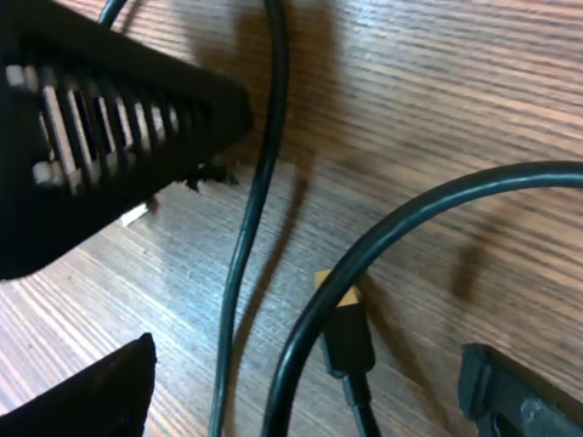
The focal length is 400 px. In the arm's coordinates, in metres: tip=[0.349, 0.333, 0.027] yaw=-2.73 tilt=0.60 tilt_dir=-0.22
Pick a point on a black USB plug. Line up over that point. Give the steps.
Black USB plug: at (347, 346)
Where the gripper would land: (352, 330)
Gap right in the image ≈ -0.001 m
Gap up in the image ≈ -0.004 m
Image right, in the arm's axes = (cos(yaw), sin(yaw)) = (cos(-2.73), sin(-2.73)) = (-0.916, -0.400)
Image up, in the arm's axes = (-sin(yaw), cos(yaw)) = (0.400, -0.916)
Move = gap right * image right + gap up * image up = -0.001 * (-0.916, -0.400) + (-0.004) * (0.400, -0.916) = (-0.001, 0.004) m
Goal = tip + move = (0.349, 0.333) + (-0.001, 0.004) = (0.348, 0.337) m
Distance to move = sqrt((-0.001)^2 + 0.004^2) = 0.004 m
Lined up before the move (within 0.02 m)? 0.004 < 0.02, so yes
